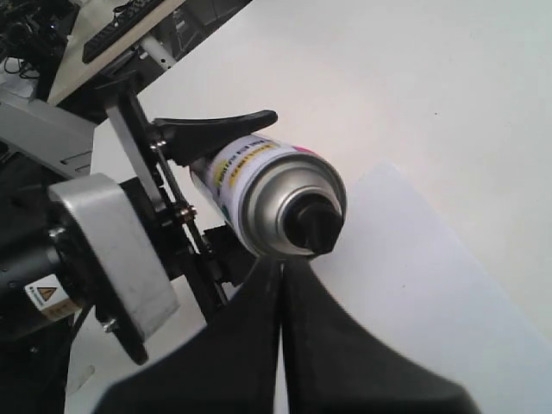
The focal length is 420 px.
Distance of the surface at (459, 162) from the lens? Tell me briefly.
Estimated at 0.36m.

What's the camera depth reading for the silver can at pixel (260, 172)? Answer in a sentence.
Its depth is about 0.21m.

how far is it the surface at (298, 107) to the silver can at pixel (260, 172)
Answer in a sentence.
I get 0.34m.

